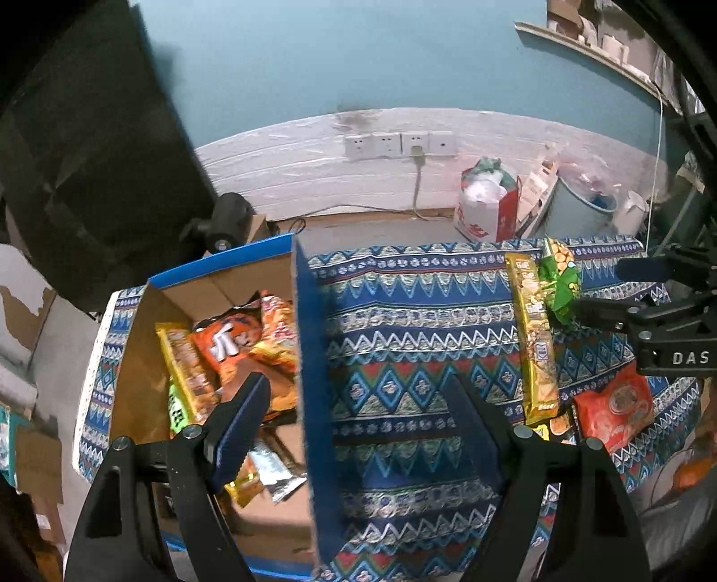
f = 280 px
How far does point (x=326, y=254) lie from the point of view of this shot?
388 mm
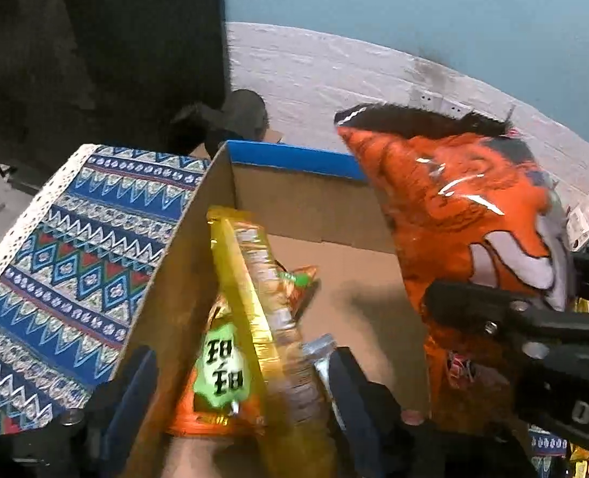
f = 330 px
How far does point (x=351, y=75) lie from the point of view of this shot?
783 mm
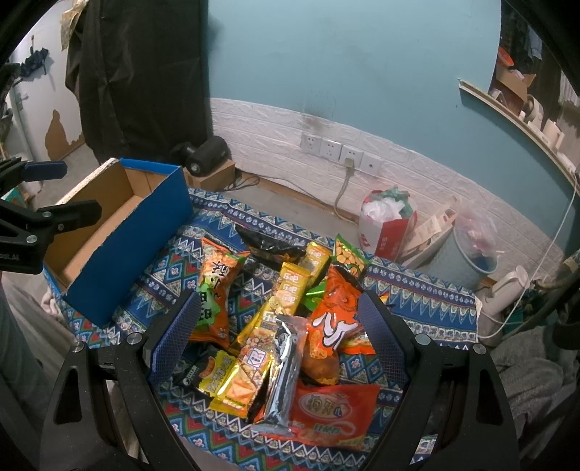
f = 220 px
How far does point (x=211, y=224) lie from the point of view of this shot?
407 mm
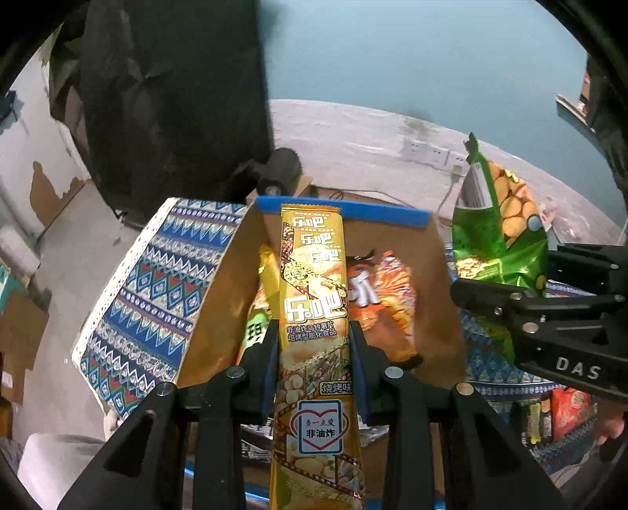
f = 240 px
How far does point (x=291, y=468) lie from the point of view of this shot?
71 mm
